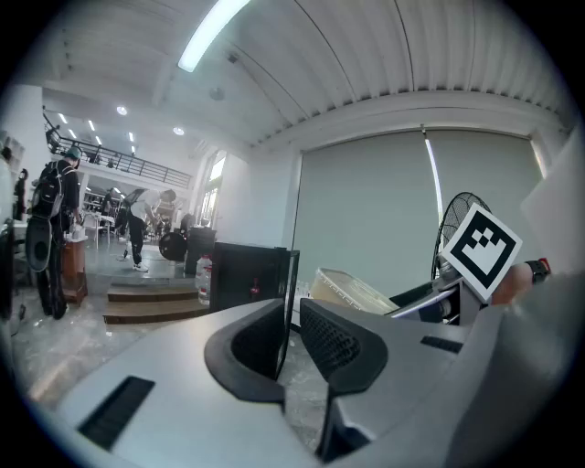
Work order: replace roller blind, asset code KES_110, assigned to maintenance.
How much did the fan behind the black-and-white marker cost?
Can't tell from the photo.
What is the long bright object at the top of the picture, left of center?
It is a ceiling light.
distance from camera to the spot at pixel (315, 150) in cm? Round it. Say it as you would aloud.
two hundred twenty-two centimetres
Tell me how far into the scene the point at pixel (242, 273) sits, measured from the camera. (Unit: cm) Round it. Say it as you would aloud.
eighty-three centimetres
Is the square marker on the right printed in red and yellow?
No, it's black and white.
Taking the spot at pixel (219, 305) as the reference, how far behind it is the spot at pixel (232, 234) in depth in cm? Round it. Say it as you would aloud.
two hundred thirteen centimetres
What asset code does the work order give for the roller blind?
The work order gives the asset code as KES_110.
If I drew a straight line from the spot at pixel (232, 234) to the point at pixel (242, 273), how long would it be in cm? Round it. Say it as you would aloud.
two hundred twenty-eight centimetres
